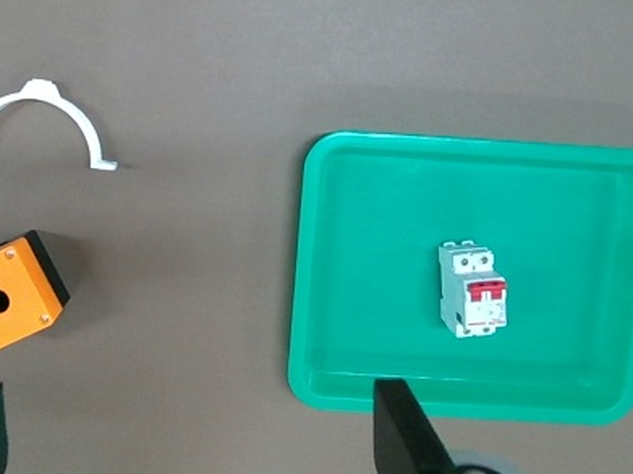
Query: On which side should I place a label so it sits over the breaker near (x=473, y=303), left or right?
Result: Right
Query: Suppose a robot must pull the breaker, not push it, so it lines up with the image centre. Which side of the breaker should the gripper hold, left or right?
Result: Left
Query: Which item needs only a narrow doorway for the arm to carry it through, the breaker or the green tray near (x=570, y=217)?
Result: The breaker
Query: When packing a bag, which of the breaker or the green tray near (x=570, y=217) is the less bulky item to fit in?
Result: The breaker
